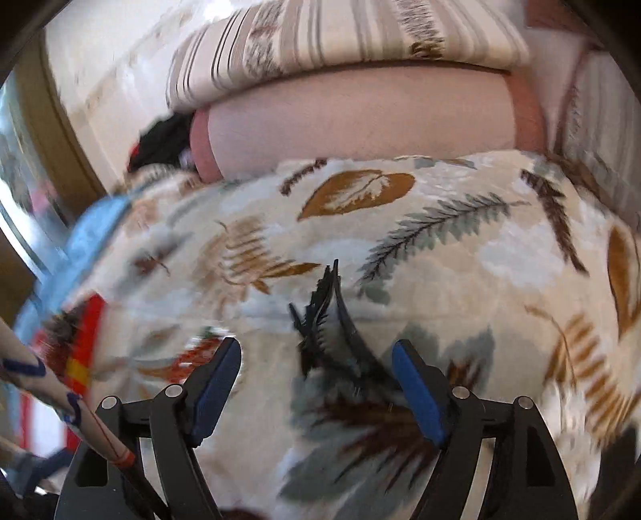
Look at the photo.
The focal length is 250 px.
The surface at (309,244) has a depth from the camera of 25.2 cm.
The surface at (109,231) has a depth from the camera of 43.9 cm.
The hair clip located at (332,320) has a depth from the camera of 19.3 cm.
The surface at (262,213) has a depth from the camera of 32.3 cm.
